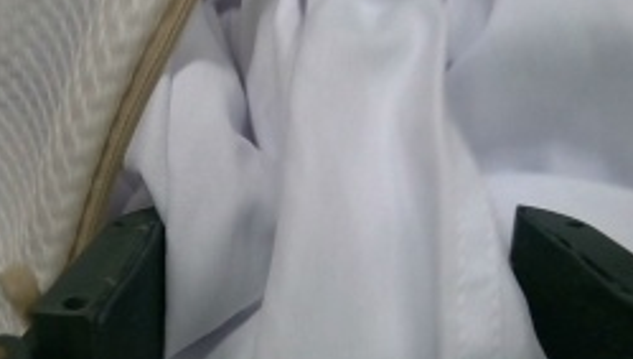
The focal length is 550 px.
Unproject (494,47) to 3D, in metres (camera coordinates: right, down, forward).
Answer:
(0.035, -0.026, 0.115)

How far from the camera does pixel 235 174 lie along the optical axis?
0.290ft

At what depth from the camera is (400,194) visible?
0.080 metres

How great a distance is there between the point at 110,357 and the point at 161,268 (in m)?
0.020

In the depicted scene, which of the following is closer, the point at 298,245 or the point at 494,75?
the point at 298,245

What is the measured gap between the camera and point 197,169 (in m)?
0.088

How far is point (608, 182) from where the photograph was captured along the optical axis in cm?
12.2

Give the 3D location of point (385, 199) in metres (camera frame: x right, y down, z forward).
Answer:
(0.010, 0.003, 0.079)

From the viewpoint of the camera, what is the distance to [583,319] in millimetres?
79

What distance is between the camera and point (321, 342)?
73 millimetres

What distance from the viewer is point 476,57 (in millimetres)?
114

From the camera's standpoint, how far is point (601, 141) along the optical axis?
0.121 meters

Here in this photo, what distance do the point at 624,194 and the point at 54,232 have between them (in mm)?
116

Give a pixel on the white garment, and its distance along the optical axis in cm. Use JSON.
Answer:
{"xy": [367, 278], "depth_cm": 7.5}

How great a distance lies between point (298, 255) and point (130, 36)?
43 mm

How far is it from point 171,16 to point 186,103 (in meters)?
0.014

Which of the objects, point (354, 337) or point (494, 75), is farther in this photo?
point (494, 75)
